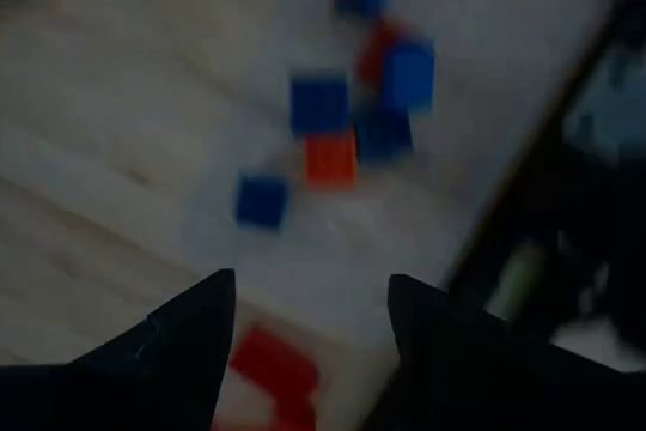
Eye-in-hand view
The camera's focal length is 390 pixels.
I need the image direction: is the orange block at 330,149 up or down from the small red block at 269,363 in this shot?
up
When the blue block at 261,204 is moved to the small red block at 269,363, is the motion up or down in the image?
down
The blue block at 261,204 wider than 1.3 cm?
yes
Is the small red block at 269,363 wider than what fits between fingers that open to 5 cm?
no
